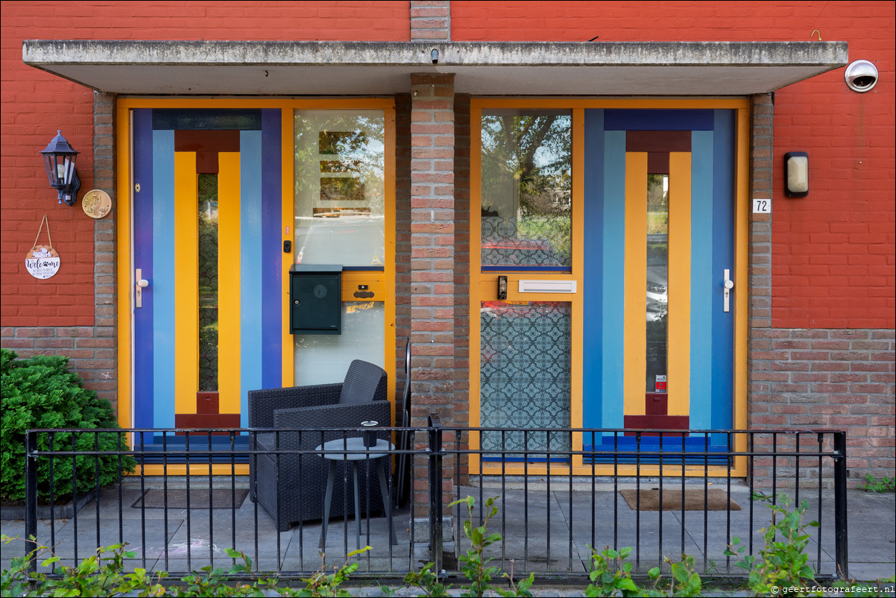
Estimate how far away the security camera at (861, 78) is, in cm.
535.9
